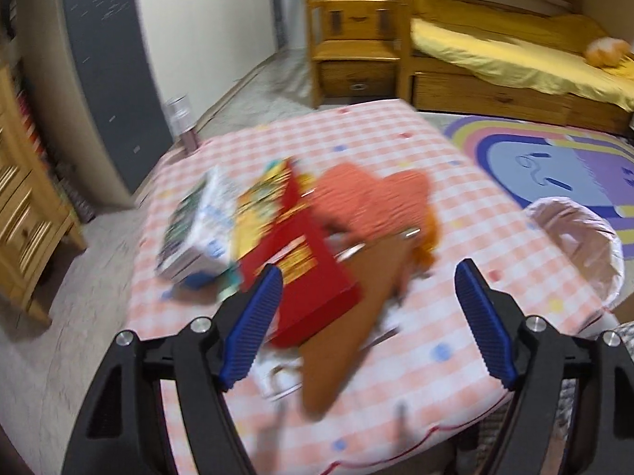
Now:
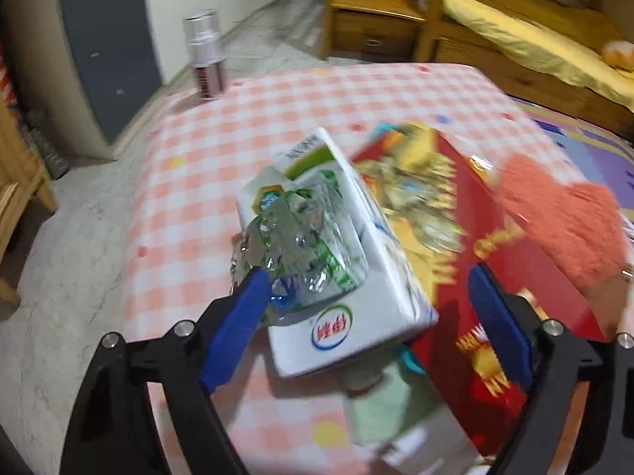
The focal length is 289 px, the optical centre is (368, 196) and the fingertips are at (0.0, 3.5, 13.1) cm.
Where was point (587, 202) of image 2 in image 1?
[389, 186]
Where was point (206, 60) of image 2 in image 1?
[184, 128]
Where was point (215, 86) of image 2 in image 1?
[192, 145]
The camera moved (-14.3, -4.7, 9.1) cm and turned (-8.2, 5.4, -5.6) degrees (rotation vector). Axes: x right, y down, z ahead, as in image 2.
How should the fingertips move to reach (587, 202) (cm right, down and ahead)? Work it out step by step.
In image 1: (389, 186)
Lens distortion: too large to triangulate
Estimated depth ≈ 14.8 cm
Right of the camera ≈ 14.3 cm
Down from the camera ≈ 0.4 cm
From the fingertips = (right, down, depth) - fingertips = (14.3, 0.4, 14.8) - (0.0, 3.5, 13.1) = (14.3, -3.1, 1.7) cm
Between the fingers? no
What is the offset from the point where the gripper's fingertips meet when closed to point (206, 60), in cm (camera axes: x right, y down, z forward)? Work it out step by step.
In image 1: (184, 128)
Lens distortion: too large to triangulate
Estimated depth ≈ 22.9 cm
Right of the camera ≈ -16.0 cm
Down from the camera ≈ -13.5 cm
From the fingertips = (right, down, depth) - fingertips = (-16.0, -13.5, 22.9) - (0.0, 3.5, 13.1) = (-16.0, -17.0, 9.8) cm
Between the fingers? no
